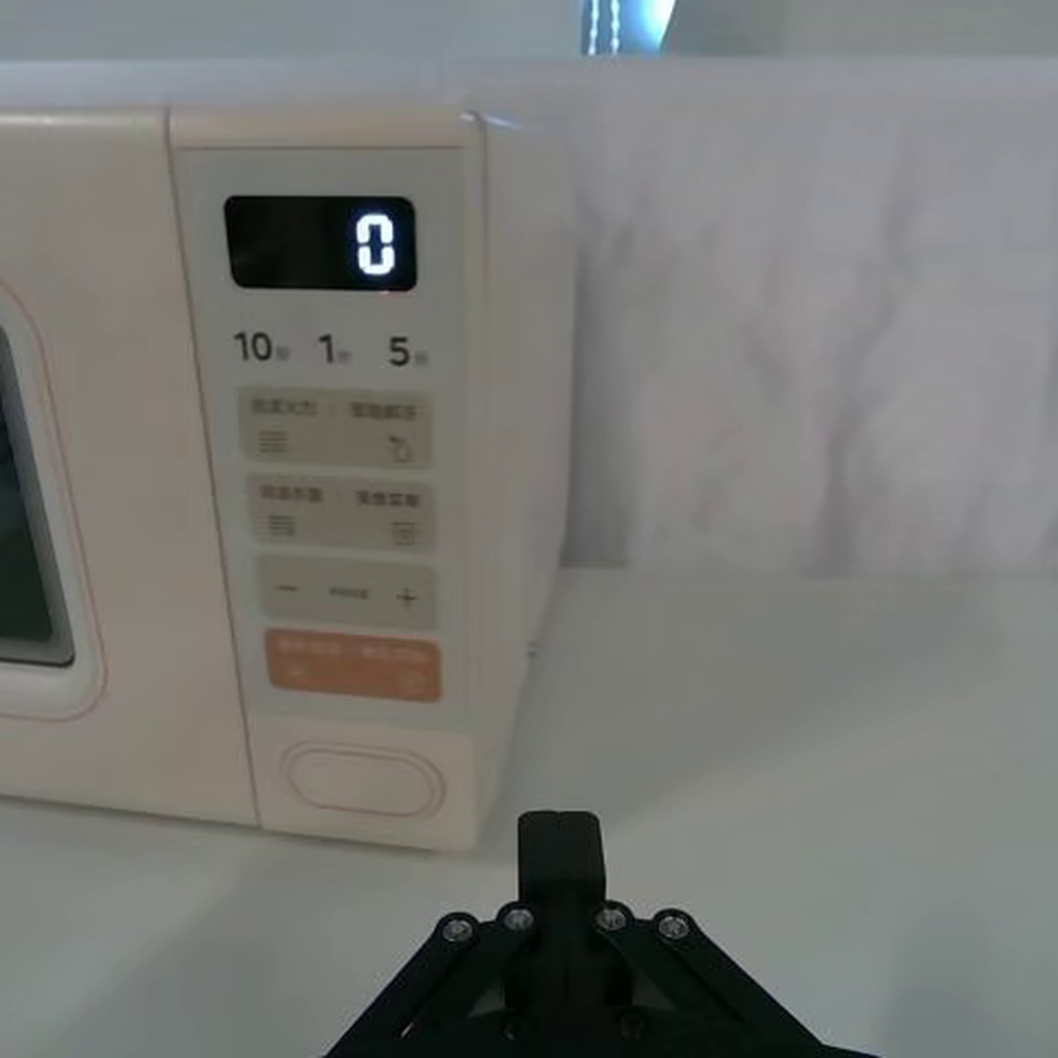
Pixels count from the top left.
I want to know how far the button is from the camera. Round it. 0.31 meters
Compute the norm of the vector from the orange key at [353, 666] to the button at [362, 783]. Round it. 0.05 meters
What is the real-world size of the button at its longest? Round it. 0.06 meters
